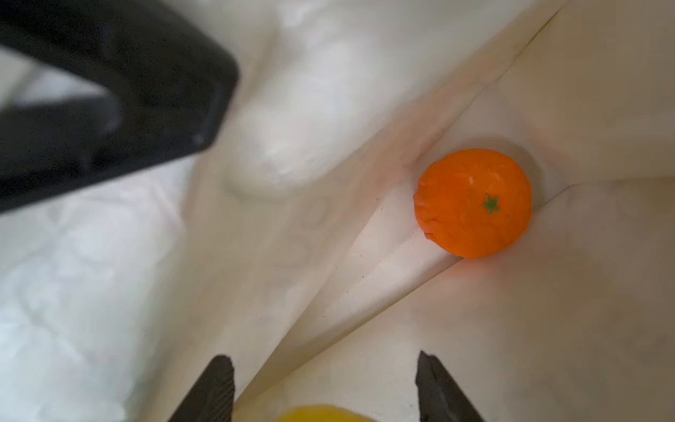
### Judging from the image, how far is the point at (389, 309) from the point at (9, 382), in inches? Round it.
8 inches.

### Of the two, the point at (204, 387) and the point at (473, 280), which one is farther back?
The point at (473, 280).

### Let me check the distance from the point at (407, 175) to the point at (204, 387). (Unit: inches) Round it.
8 inches.

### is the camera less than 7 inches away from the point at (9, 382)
Yes.

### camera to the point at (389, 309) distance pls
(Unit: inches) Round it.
10 inches.

